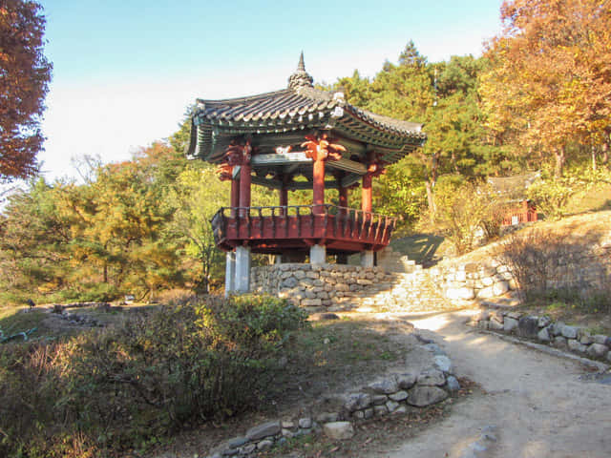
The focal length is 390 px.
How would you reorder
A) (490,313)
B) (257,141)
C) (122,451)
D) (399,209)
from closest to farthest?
(122,451)
(490,313)
(257,141)
(399,209)

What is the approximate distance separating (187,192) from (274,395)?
26730 millimetres

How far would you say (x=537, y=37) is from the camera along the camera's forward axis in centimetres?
1628

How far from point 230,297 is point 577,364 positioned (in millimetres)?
5059

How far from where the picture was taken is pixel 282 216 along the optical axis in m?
11.7

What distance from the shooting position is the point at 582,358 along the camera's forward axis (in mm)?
5789

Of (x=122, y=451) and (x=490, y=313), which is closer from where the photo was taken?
(x=122, y=451)

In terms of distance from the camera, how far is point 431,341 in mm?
6625

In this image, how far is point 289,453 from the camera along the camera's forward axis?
4.00 m

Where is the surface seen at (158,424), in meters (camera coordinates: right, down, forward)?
(-1.72, 2.28, 4.57)

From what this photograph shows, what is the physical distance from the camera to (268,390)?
513cm

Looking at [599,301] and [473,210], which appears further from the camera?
[473,210]

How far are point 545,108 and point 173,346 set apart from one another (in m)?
16.1

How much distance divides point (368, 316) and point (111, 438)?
644cm

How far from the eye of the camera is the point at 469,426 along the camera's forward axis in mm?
4148

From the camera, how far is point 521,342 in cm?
696

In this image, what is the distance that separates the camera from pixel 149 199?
20.9 m

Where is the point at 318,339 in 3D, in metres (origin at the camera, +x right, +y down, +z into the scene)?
(0.22, 1.90, 6.74)

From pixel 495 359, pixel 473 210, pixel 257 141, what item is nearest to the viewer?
pixel 495 359

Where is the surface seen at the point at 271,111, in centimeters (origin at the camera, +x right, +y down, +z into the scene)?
(-97, -336, 1119)

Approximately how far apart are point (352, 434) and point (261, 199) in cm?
1816

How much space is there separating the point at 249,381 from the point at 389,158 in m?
11.1

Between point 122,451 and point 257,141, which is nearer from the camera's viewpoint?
point 122,451
